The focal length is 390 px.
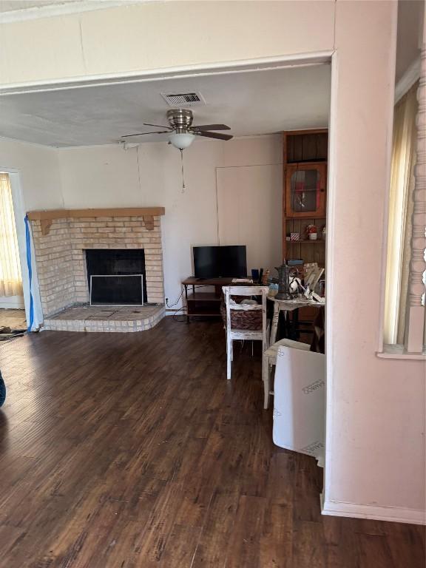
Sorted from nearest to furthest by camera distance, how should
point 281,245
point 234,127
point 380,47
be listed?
point 380,47, point 234,127, point 281,245

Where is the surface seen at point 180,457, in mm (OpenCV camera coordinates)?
(-215, 1133, 2523)

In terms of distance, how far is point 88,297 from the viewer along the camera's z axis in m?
6.08

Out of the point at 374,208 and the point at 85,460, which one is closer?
the point at 374,208

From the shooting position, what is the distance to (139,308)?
5.69 metres

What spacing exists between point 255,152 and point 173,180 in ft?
4.00

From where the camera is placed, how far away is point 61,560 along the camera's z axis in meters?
1.81

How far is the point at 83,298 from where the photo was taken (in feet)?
20.0

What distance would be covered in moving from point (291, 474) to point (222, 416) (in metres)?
0.77

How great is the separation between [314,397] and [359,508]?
0.62 metres

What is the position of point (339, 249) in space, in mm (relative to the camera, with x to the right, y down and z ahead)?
(600, -163, 1829)

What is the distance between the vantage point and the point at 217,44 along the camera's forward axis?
178 cm

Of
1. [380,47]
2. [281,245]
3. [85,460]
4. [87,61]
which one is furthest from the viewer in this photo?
[281,245]

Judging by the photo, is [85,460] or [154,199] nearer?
[85,460]

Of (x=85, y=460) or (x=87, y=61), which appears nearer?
(x=87, y=61)

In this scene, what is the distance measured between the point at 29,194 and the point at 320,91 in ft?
12.8

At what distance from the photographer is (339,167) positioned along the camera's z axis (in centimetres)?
177

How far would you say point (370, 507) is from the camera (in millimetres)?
1994

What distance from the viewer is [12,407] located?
327 centimetres

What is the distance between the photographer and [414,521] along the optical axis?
1950mm

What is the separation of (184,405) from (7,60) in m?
2.60

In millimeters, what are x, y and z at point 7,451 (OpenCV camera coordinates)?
(-1411, 1152, 2656)

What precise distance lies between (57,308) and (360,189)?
494 centimetres
